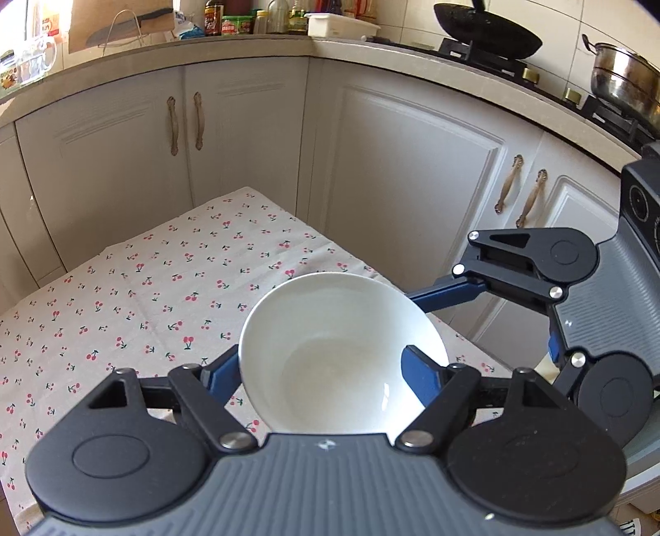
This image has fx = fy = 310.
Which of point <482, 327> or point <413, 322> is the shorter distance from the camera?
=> point <413, 322>
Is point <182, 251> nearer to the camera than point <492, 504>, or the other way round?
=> point <492, 504>
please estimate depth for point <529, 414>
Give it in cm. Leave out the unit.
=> 6.0
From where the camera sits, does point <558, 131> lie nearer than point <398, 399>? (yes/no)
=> No.
